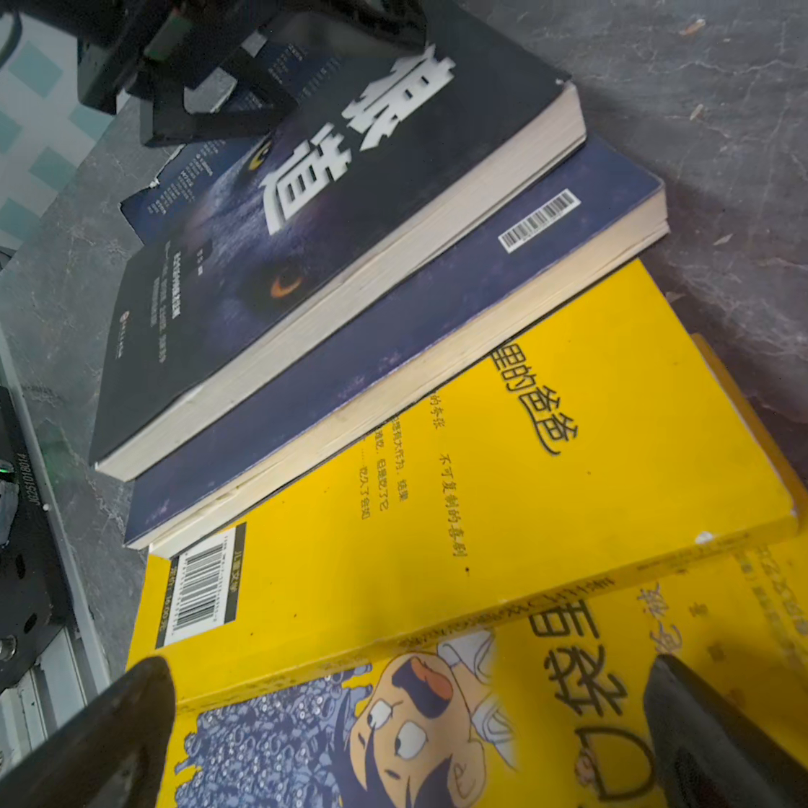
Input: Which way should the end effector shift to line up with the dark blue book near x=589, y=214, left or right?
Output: Right.
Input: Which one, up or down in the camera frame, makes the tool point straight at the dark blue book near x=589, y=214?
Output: Up.
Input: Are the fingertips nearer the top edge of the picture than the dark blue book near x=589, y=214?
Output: No.
